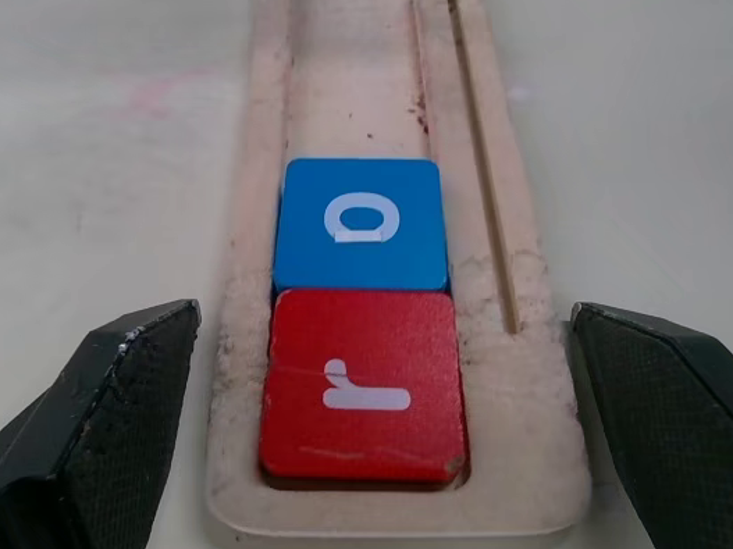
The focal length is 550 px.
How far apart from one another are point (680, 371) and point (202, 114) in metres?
0.110

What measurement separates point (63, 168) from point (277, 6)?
7.1 centimetres

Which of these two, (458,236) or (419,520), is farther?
(458,236)

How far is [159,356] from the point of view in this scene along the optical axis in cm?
8.3

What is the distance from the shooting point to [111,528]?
0.220ft

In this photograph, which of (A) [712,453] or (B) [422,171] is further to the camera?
(B) [422,171]

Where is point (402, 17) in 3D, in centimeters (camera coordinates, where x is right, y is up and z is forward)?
(1.0, 6.9, 14.8)

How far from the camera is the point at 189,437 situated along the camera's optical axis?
0.090 m

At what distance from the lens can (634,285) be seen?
107 mm

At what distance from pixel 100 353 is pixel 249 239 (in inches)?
1.60

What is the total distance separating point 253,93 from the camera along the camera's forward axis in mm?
129

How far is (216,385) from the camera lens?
0.295 ft

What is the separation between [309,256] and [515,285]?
0.038 m

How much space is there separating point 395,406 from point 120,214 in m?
0.071

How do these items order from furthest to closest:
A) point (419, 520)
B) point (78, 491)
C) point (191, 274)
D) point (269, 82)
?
1. point (269, 82)
2. point (191, 274)
3. point (419, 520)
4. point (78, 491)

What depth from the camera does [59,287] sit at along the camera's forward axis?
10.2cm

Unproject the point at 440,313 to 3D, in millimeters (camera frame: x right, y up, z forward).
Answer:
(12, -7, 95)

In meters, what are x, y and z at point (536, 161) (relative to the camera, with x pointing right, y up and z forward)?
(0.037, 0.025, 0.123)

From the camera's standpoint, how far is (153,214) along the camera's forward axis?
0.112 m

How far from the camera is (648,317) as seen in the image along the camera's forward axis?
0.292 ft

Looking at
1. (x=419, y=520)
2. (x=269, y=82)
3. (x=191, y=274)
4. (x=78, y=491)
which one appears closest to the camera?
(x=78, y=491)

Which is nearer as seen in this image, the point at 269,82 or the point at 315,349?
the point at 315,349

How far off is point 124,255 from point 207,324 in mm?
24
